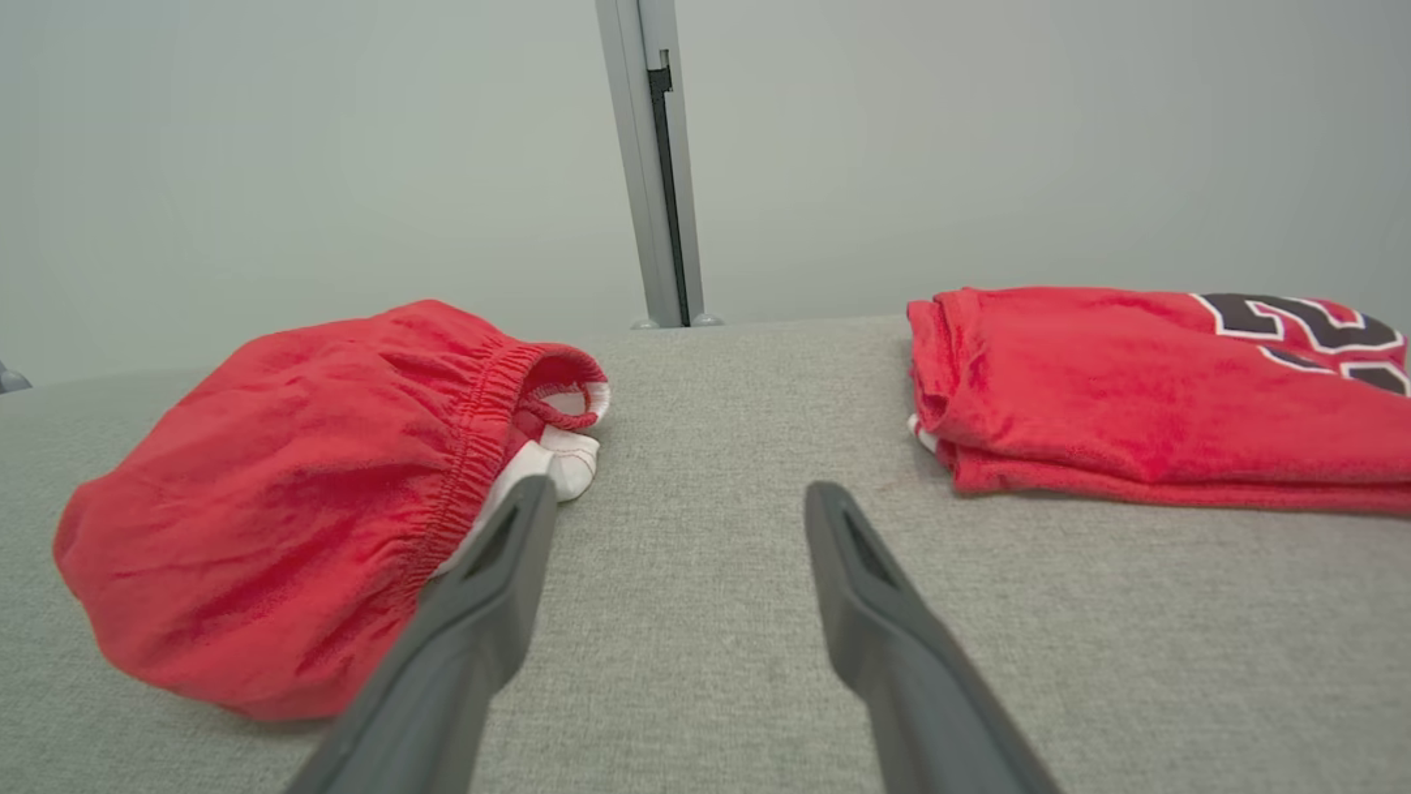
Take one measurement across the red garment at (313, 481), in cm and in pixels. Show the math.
True size: about 15.3 cm
Endpoints: (140, 679), (462, 312)
Size in the image = sqrt((462 - 140)^2 + (679 - 312)^2) = 488 px
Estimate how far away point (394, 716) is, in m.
0.064
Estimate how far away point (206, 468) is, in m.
0.180
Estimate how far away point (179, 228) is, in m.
0.717
